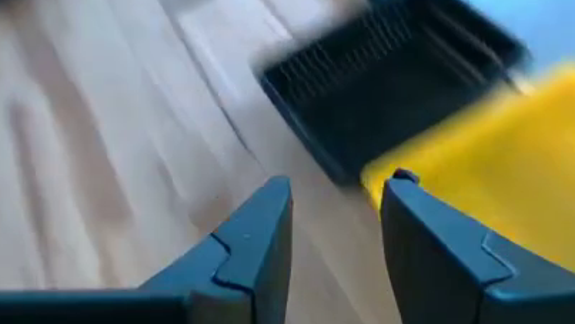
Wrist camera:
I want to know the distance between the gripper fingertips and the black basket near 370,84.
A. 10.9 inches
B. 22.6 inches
A. 10.9 inches
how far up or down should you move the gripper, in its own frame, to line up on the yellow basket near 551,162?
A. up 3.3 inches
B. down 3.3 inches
B. down 3.3 inches
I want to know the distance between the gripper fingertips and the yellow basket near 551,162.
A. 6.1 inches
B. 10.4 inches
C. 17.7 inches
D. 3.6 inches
B. 10.4 inches
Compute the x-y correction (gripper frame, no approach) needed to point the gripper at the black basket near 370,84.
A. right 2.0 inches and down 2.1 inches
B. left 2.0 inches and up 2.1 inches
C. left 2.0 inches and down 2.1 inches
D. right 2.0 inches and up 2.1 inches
A. right 2.0 inches and down 2.1 inches
